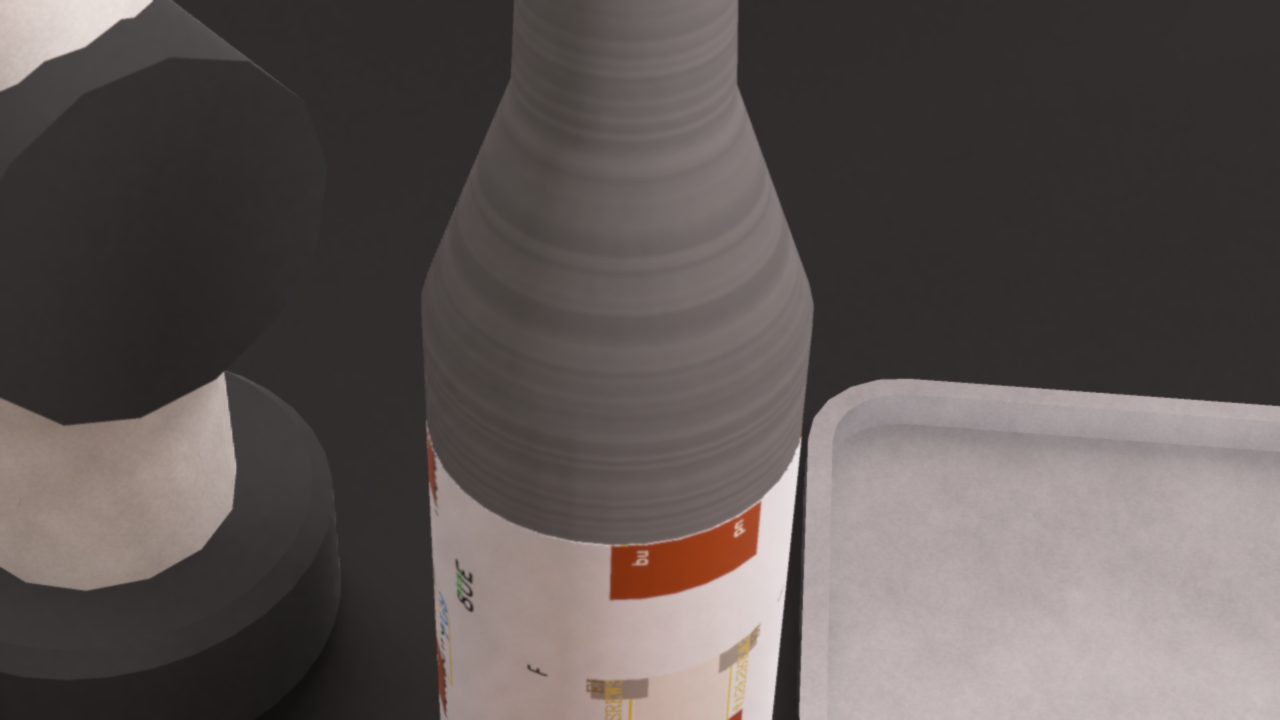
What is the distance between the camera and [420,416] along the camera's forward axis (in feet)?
1.703

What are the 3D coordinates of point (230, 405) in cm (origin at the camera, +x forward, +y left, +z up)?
(46.9, 8.7, -1.0)

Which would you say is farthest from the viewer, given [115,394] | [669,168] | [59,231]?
[115,394]

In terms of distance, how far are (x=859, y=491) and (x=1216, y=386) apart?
0.100 m

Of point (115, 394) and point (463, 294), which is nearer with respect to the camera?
point (463, 294)

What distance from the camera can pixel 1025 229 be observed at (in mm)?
580

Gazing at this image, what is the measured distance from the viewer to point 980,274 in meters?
0.565

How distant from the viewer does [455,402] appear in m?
0.327

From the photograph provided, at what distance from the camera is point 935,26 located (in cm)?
65.3

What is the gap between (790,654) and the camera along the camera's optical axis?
46.7 centimetres

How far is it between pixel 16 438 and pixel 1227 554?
0.260 metres

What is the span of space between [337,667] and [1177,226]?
25.9cm

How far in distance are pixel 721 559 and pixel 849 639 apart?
0.134 m

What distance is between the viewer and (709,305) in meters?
0.312

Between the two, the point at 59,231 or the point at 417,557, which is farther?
the point at 417,557

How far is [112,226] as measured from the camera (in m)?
0.362

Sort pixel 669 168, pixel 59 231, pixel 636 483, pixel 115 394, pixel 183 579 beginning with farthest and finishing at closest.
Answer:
pixel 183 579
pixel 115 394
pixel 59 231
pixel 636 483
pixel 669 168

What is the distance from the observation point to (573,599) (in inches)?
13.33

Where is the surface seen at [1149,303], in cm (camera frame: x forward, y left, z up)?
(55.9, -12.9, 1.4)

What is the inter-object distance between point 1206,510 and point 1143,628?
0.042m

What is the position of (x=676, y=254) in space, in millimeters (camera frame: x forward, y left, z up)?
(307, -5, 15)

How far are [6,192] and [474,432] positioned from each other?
3.32 inches
